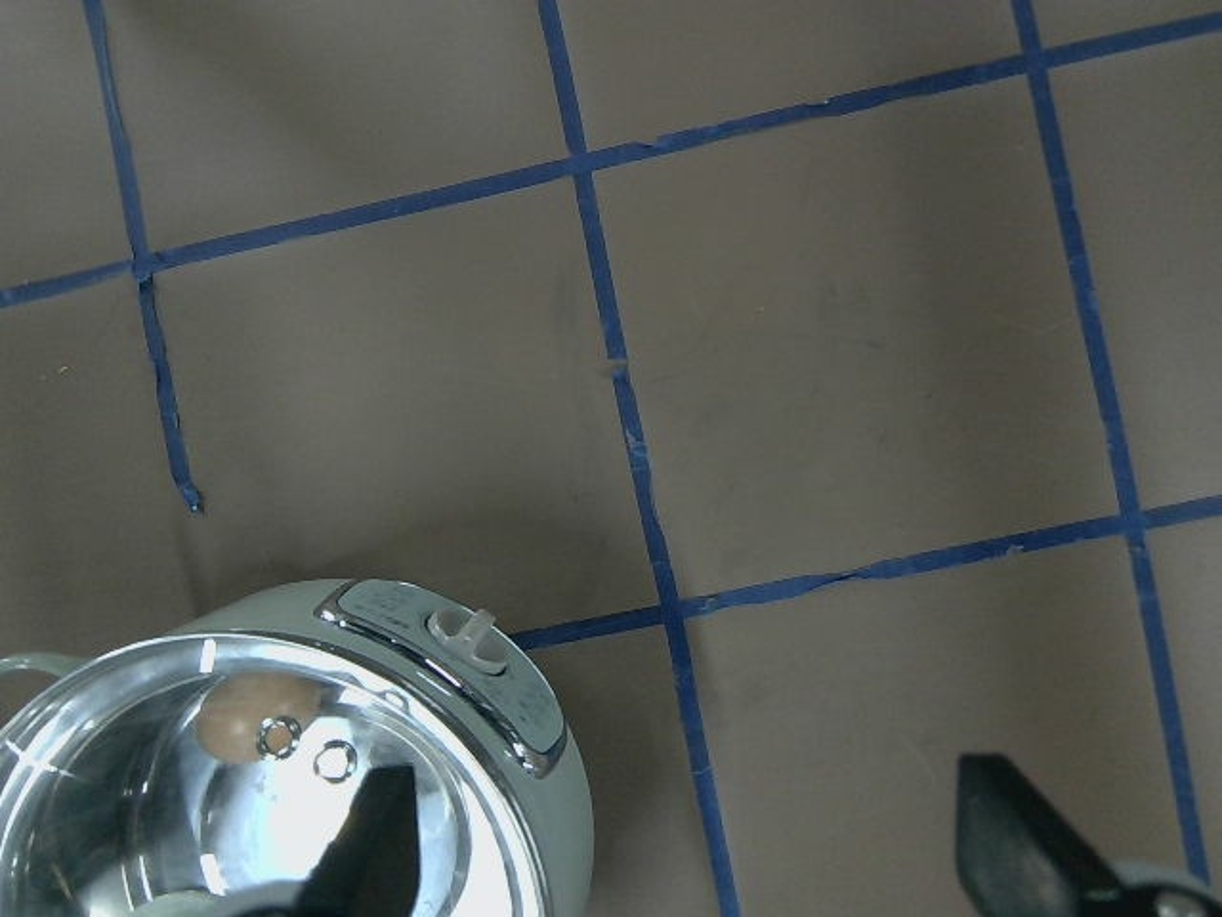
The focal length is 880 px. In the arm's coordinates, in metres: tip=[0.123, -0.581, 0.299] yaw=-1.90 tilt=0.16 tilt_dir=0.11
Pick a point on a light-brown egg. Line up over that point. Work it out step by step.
Light-brown egg: pixel (252, 711)
Going straight down, the gripper lands at: (682, 602)
Offset right in the image ≈ -0.194 m
Offset up in the image ≈ -0.039 m
Image right, in the arm's axes = (cos(yaw), sin(yaw)) = (cos(-1.90), sin(-1.90)) = (-0.323, -0.946)
Image up, in the arm's axes = (-sin(yaw), cos(yaw)) = (0.946, -0.323)
Move = offset right × image right + offset up × image up = -0.194 × (-0.323, -0.946) + (-0.039) × (0.946, -0.323) = (0.026, 0.196) m
New position = tip + move = (0.123, -0.581) + (0.026, 0.196) = (0.149, -0.385) m
Length of the move = √(0.026² + 0.196²) = 0.198 m
Lined up already (within 0.02 m)? 0.198 ≥ 0.02, so no
